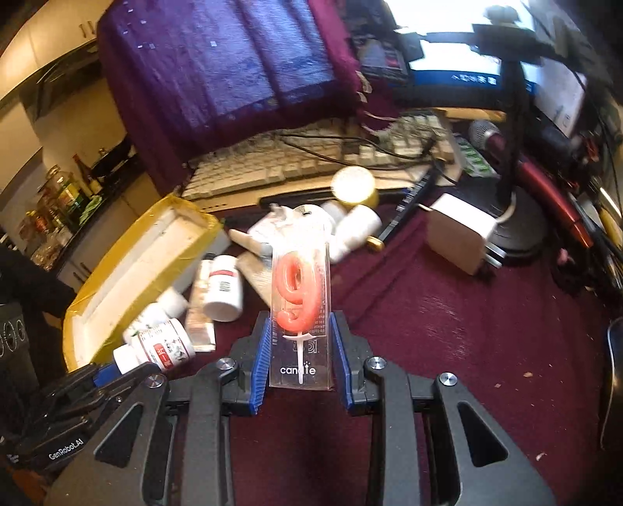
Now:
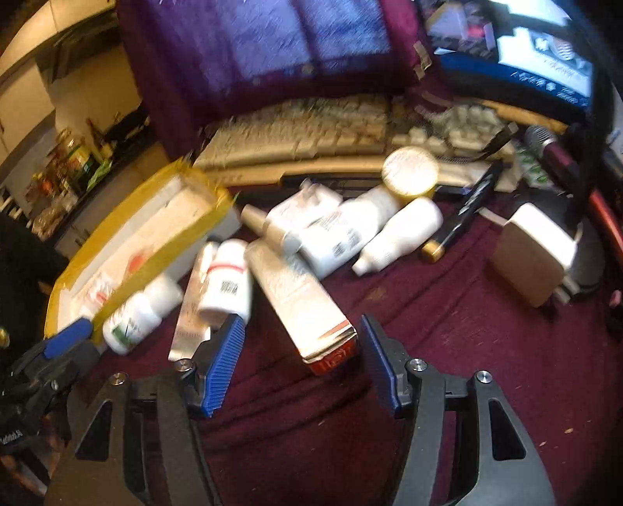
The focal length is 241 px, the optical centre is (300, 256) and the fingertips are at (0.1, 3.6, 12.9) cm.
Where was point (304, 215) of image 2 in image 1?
[277, 229]
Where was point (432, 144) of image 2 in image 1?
[379, 156]
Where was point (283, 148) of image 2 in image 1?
[257, 175]
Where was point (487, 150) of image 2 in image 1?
[423, 154]
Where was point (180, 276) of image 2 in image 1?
[183, 289]
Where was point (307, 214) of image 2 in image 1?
[279, 228]
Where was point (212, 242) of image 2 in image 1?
[207, 258]
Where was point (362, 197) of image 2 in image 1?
[317, 210]
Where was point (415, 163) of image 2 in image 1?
[354, 178]
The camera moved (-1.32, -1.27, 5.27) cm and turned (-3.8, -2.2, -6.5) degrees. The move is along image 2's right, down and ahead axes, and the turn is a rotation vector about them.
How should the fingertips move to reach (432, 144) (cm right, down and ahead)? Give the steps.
Same point in image 1: (379, 156)
Lens distortion: too large to triangulate
Depth by eye ≈ 19.1 cm
Right of the camera ≈ 12.9 cm
Down from the camera ≈ -10.8 cm
From the fingertips = (right, down, depth) - fingertips = (12.9, -10.8, 19.1) - (0.1, 3.6, 12.9) = (12.8, -14.4, 6.2) cm
Between the fingers? no
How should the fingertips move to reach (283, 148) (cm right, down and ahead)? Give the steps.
Same point in image 1: (257, 175)
Lens distortion: small
Without the rotation = (257, 175) rotated by (3.8, 2.2, 6.5) degrees = (276, 153)
Disparity in x = 276 - 283 = -7 px, too small to triangulate
Depth by eye ≈ 26.4 cm
Right of the camera ≈ -2.0 cm
Down from the camera ≈ -12.8 cm
From the fingertips = (right, down, depth) - fingertips = (-2.0, -12.8, 26.4) - (0.1, 3.6, 12.9) = (-2.1, -16.4, 13.5) cm
Between the fingers? no
